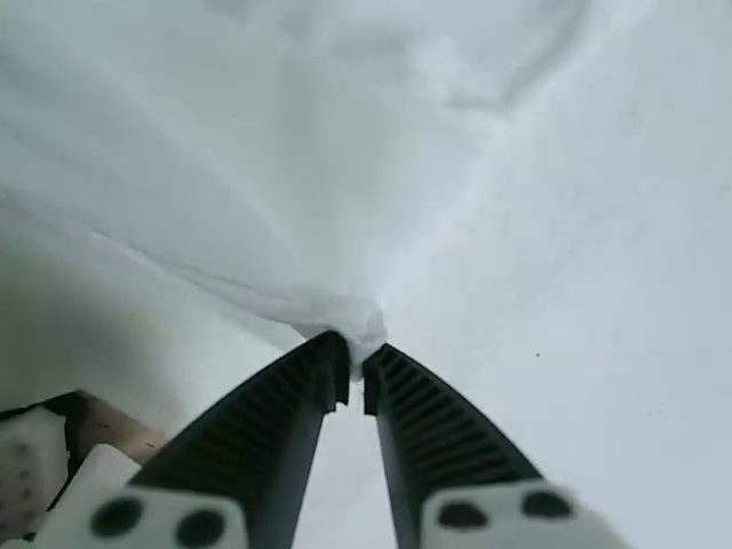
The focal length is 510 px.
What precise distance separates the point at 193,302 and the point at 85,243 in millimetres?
36

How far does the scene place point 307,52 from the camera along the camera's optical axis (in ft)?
0.484

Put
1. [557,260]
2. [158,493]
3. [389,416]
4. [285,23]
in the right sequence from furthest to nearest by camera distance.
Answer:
[557,260] → [285,23] → [389,416] → [158,493]

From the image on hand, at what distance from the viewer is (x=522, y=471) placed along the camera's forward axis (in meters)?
0.086

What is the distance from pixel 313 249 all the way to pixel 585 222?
90 millimetres

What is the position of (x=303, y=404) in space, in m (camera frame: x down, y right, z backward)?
(0.026, -0.015, -0.105)

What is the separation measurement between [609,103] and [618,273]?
5.7 cm

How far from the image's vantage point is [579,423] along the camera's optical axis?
19.8 cm

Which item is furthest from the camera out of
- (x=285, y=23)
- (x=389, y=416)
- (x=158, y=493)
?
(x=285, y=23)

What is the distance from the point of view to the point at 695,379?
7.67 inches

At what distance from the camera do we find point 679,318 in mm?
185

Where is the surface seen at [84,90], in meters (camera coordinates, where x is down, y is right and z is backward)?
(-0.051, -0.082, -0.145)

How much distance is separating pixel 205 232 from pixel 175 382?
0.182 feet

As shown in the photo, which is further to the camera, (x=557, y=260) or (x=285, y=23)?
(x=557, y=260)

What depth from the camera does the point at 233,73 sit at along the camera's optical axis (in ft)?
0.486

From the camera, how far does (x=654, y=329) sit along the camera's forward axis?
0.186 m

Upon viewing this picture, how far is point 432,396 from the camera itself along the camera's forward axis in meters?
0.106

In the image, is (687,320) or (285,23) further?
(687,320)

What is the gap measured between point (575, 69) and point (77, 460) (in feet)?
0.688

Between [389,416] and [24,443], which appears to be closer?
[389,416]

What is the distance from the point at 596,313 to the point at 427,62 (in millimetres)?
103

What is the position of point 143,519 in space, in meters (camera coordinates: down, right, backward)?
(0.034, -0.032, -0.071)

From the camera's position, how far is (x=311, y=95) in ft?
0.497
